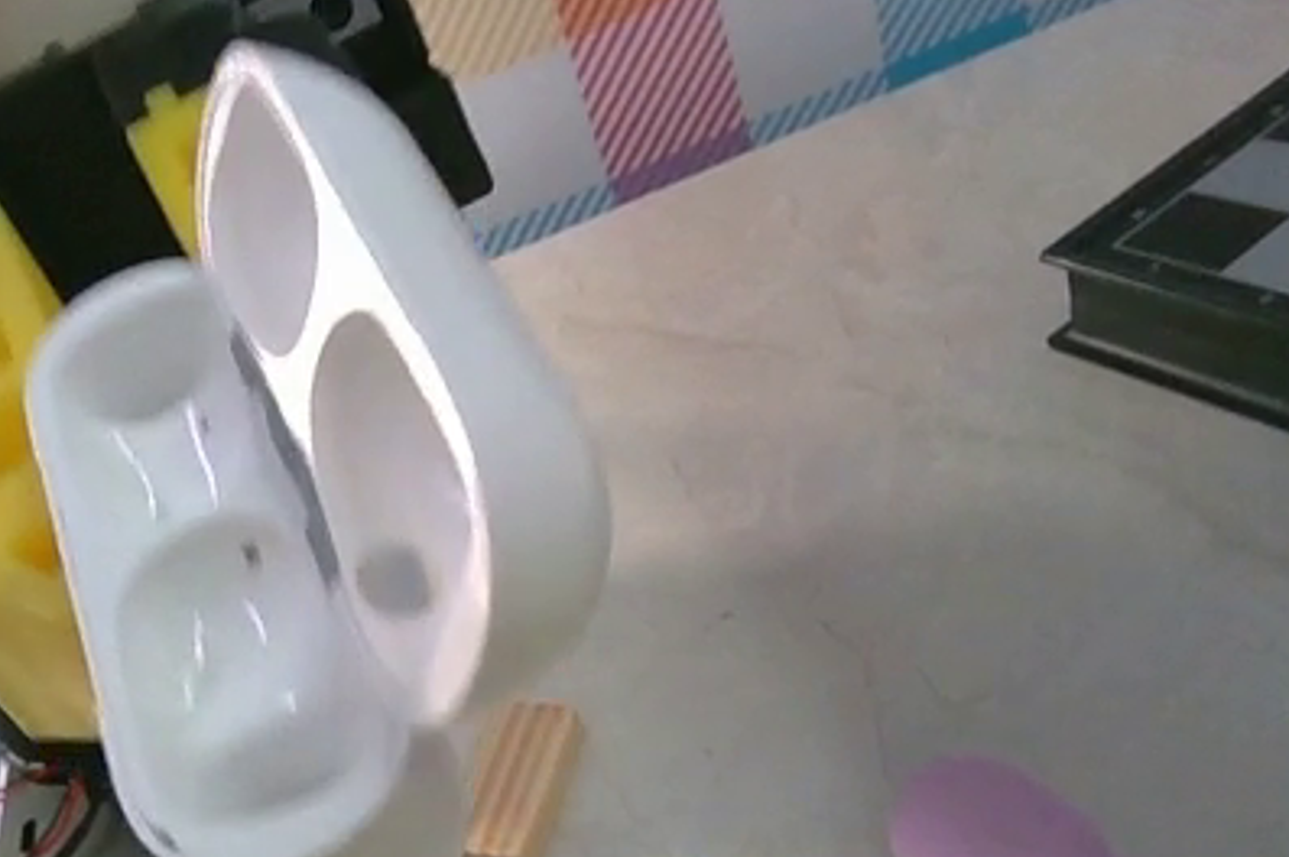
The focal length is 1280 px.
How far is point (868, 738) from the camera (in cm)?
39.1
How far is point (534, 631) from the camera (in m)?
0.075
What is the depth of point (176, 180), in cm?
13.6
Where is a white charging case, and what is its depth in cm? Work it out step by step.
Location: (319, 459)
Opposite edges: (120, 804), (475, 252)
Size in pixels = √((475 − 120)² + (804 − 252)²) = 656 px
True size ≈ 4.4 cm
Depth = focal length × true size ÷ size in pixels = 1280 × 4.4 ÷ 656 = 8.6 cm
